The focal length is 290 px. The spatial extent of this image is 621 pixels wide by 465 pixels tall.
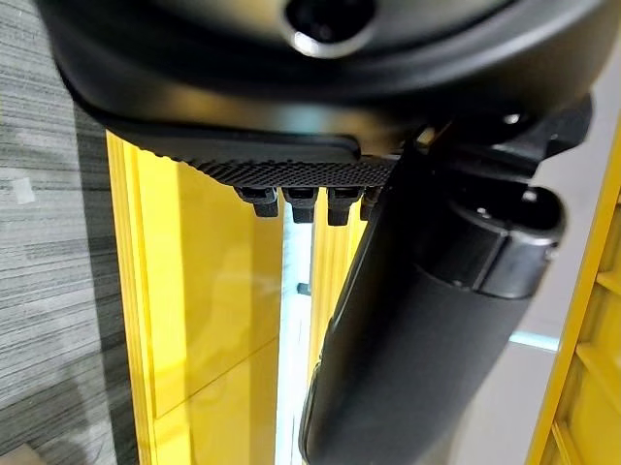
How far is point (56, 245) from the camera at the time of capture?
0.574 meters

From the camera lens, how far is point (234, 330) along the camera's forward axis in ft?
2.489

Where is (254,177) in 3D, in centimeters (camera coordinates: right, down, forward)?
(-2.2, -2.1, 9.0)

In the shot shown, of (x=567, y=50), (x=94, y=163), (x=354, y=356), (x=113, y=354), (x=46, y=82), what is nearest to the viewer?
(x=567, y=50)

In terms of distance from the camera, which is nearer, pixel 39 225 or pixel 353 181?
pixel 353 181

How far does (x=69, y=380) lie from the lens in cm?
63.3

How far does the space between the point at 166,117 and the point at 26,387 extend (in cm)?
81.6

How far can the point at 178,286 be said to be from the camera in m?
0.591

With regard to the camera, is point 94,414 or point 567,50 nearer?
point 567,50

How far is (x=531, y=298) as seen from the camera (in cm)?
5.8

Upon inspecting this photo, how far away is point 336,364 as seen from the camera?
0.256ft

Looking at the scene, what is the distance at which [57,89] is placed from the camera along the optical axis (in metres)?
0.532

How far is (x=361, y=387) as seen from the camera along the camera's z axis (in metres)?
0.072

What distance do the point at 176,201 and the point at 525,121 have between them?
59.8 centimetres

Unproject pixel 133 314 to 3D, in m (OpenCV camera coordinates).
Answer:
(-0.359, 0.131, 0.550)

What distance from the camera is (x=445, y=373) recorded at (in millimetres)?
65

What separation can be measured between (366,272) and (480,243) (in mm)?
25

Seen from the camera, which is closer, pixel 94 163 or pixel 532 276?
pixel 532 276

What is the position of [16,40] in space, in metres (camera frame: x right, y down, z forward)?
(-0.509, -0.338, 0.464)

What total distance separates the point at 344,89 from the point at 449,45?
0.015 metres

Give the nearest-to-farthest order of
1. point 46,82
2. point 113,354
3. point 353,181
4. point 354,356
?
1. point 354,356
2. point 353,181
3. point 46,82
4. point 113,354

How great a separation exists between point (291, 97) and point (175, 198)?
0.576 m

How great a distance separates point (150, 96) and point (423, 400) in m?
0.084
